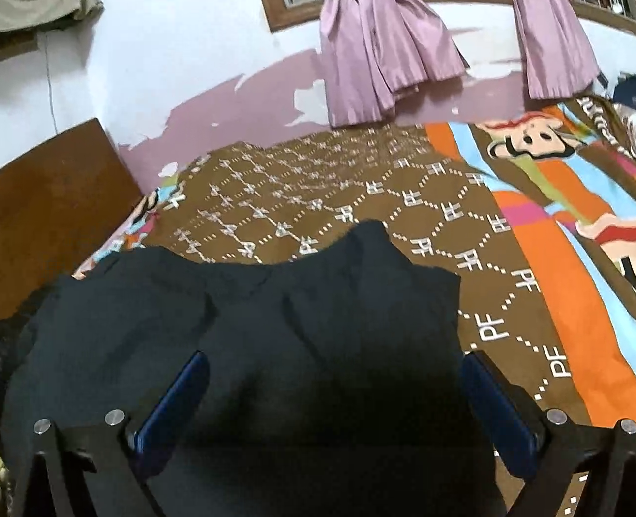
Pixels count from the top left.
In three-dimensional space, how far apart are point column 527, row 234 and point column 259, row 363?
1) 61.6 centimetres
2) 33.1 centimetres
2

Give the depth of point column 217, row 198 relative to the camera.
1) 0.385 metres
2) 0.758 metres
2

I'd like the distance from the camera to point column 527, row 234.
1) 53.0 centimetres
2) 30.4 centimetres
2

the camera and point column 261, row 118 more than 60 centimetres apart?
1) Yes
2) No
1

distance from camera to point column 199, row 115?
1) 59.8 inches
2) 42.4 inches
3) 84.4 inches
2

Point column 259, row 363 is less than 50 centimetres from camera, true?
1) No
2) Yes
2

